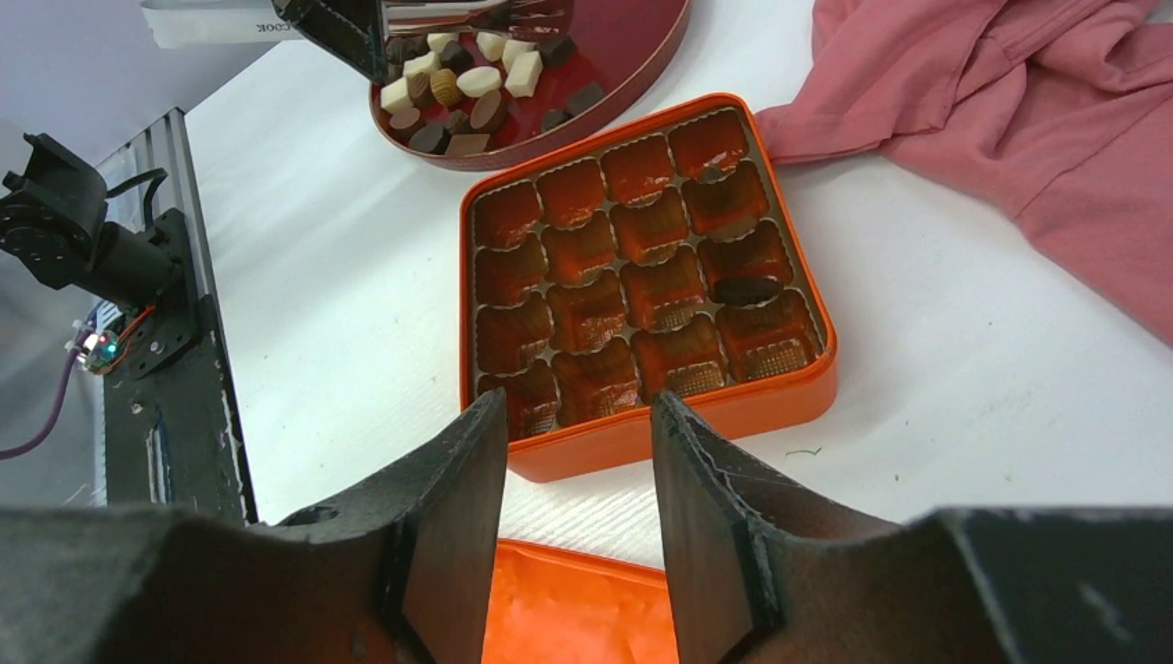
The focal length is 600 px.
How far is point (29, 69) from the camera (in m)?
0.651
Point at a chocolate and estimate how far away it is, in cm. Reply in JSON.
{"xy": [429, 141], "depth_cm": 48.0}
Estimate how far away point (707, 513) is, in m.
0.079
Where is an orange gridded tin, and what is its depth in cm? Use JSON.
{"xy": [609, 228], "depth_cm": 35.2}
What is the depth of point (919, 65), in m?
0.325
